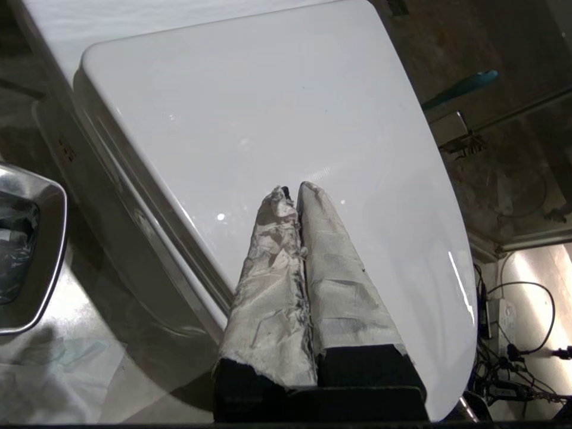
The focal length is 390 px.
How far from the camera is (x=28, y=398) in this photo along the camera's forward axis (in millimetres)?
560

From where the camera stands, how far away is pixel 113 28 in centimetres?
35.0

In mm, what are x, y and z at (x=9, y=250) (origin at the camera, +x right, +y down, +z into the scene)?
(-315, 41, 415)

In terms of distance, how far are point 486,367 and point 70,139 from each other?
1.174m

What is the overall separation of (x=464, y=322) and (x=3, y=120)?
782 mm

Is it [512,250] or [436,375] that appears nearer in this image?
[436,375]

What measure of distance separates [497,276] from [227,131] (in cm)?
114.9

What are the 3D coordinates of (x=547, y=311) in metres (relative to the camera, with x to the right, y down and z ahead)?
(0.866, 0.325, 1.340)

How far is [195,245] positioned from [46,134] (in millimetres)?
492

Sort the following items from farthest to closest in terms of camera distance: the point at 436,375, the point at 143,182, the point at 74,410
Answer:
1. the point at 74,410
2. the point at 436,375
3. the point at 143,182

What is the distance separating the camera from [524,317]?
126.5 centimetres

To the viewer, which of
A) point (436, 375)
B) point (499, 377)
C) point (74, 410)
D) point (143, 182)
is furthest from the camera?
point (499, 377)

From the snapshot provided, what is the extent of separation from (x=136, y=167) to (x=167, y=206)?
43 mm

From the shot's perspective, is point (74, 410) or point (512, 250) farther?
point (512, 250)

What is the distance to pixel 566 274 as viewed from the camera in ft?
4.760

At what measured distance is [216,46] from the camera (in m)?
0.373

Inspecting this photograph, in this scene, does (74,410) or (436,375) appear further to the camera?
(74,410)

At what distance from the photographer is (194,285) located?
355 mm

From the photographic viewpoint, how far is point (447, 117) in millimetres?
802

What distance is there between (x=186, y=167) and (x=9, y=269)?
9.64 inches

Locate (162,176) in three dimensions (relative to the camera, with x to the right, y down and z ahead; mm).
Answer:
(-105, -32, 321)

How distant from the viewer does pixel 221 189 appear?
34.5 centimetres

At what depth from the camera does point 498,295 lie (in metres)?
1.216
